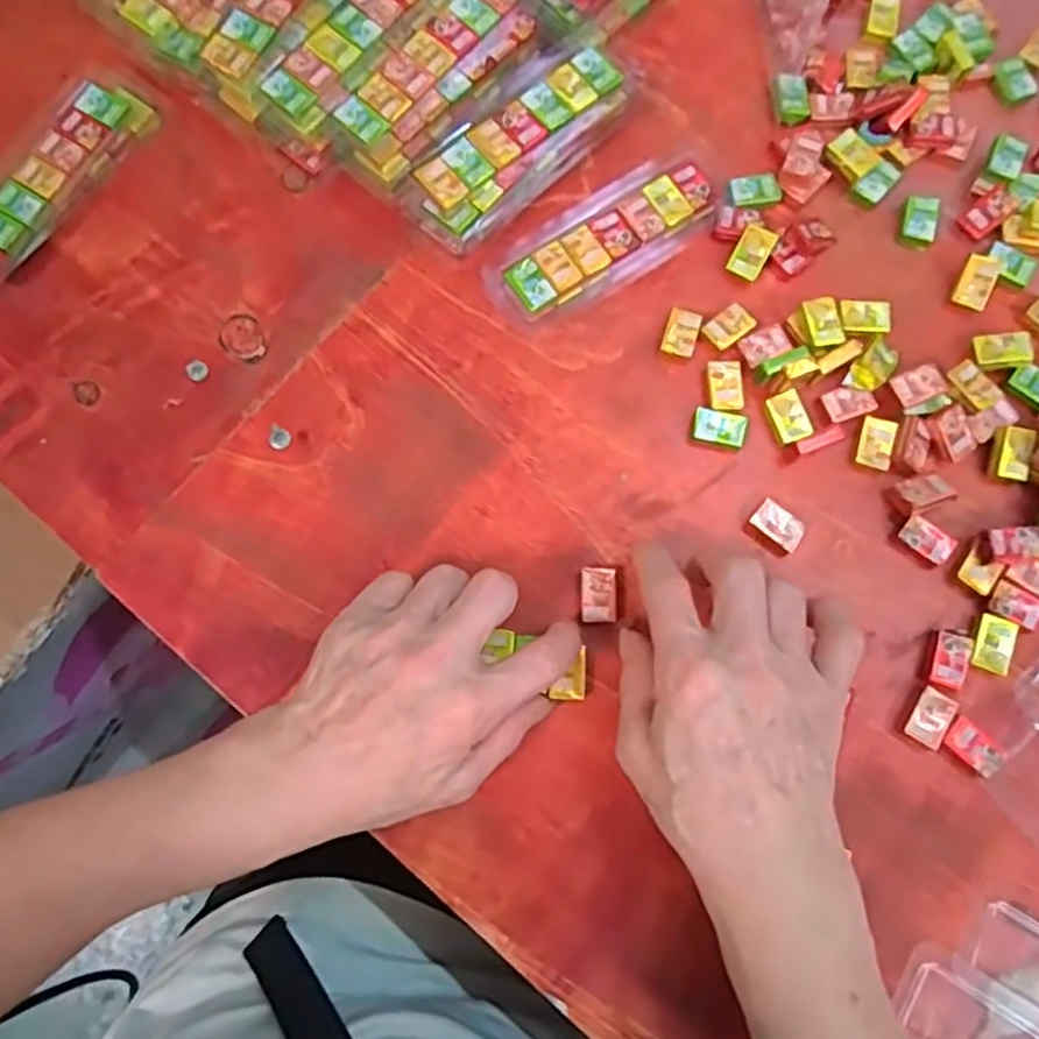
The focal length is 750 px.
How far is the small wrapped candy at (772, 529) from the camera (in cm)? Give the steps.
Edge pixels: (755, 509), (799, 543)
Physical size ≈ 2.7 cm
Apparent size = sqrt((799 - 755)^2 + (543 - 509)^2) = 56 px
Depth = focal length * physical size / apparent size = 750 * 2.7 / 56 = 36.2 cm
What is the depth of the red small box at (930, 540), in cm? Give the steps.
Edge pixels: (903, 524), (950, 556)
Physical size ≈ 2.8 cm
Apparent size = sqrt((950 - 903)^2 + (556 - 524)^2) = 57 px
Depth = focal length * physical size / apparent size = 750 * 2.8 / 57 = 36.8 cm
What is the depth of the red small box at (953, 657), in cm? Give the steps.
Edge pixels: (957, 632), (945, 689)
Physical size ≈ 2.7 cm
Apparent size = sqrt((957 - 945)^2 + (689 - 632)^2) = 58 px
Depth = focal length * physical size / apparent size = 750 * 2.7 / 58 = 34.9 cm
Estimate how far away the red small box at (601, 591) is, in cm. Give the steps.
Edge pixels: (599, 566), (599, 623)
Physical size ≈ 2.7 cm
Apparent size = 623 - 566 = 57 px
Depth = focal length * physical size / apparent size = 750 * 2.7 / 57 = 35.5 cm
